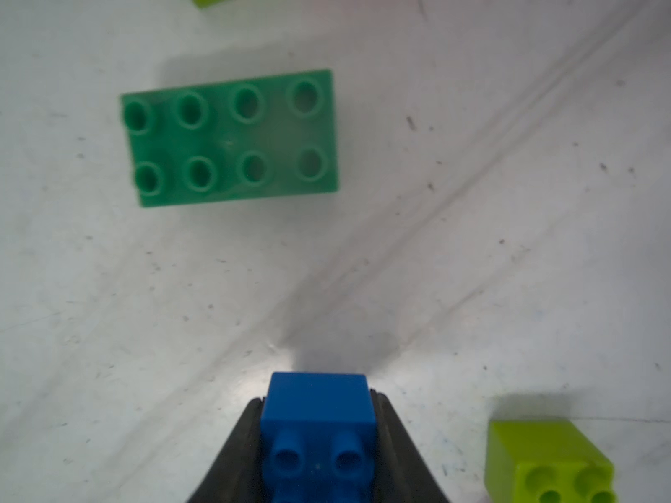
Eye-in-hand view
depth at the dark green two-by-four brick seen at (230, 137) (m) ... 0.082
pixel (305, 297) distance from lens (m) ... 0.111
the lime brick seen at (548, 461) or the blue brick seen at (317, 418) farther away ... lime brick
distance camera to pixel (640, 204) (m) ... 0.104
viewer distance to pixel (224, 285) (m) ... 0.110
